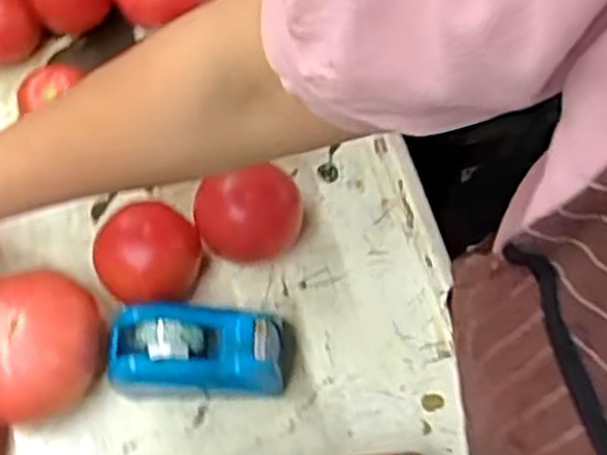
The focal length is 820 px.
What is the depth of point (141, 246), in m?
0.535
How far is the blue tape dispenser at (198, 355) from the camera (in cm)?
53.2
